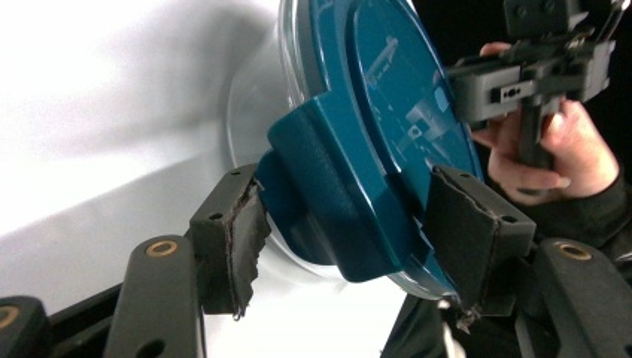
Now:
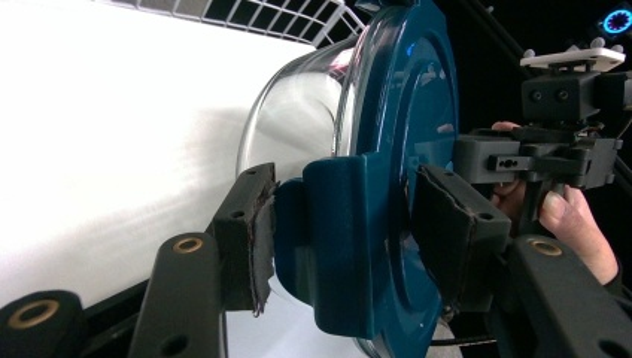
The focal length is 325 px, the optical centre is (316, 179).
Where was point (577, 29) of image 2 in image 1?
out of view
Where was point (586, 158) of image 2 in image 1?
moved
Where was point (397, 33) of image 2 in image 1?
out of view
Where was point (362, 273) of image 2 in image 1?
moved
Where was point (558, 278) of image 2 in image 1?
on the gripper
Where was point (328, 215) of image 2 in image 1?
moved
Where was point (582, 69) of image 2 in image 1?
out of view
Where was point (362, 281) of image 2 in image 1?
moved
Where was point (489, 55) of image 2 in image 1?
out of view
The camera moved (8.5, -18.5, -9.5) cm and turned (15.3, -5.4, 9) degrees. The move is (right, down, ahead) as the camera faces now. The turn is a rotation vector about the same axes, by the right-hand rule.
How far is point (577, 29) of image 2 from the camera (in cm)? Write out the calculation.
Same point in image 1: out of view, so can't triangulate
Estimated depth ≈ 90.1 cm
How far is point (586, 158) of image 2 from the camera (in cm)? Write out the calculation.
Same point in image 1: it moved, so can't triangulate
Estimated depth ≈ 17.3 cm
